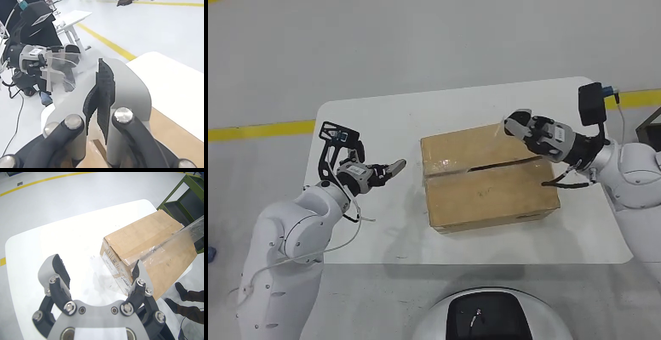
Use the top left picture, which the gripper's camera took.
Point <202, 3> lies at roughly 255 centimetres from the camera.
Point <127, 8> lies at roughly 386 centimetres from the camera.
Point <195, 88> lies at roughly 56 centimetres from the camera.
Point <164, 73> lies at roughly 67 centimetres from the camera.
